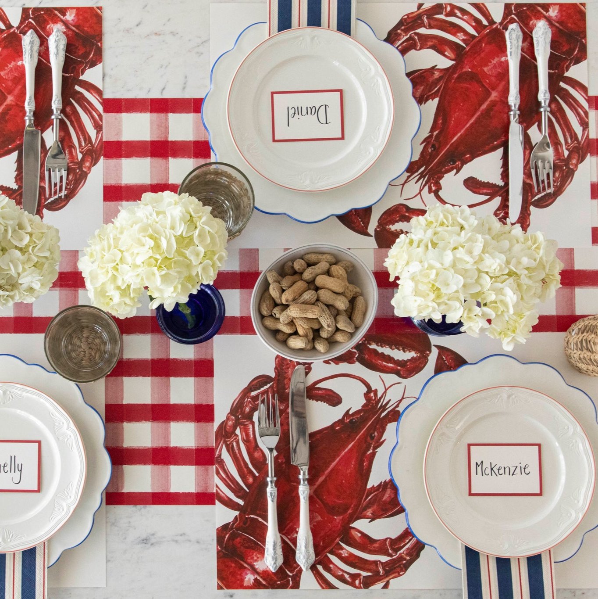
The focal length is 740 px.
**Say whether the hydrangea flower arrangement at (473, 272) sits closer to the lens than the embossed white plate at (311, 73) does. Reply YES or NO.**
YES.

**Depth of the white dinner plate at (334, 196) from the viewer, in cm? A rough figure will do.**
~92 cm.

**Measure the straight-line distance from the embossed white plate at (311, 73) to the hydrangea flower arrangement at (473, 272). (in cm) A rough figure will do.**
~34 cm.

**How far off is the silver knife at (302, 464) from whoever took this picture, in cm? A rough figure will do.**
~90 cm.

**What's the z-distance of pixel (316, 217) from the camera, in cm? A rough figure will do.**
~91 cm.

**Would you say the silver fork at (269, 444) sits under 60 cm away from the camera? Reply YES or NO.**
NO.

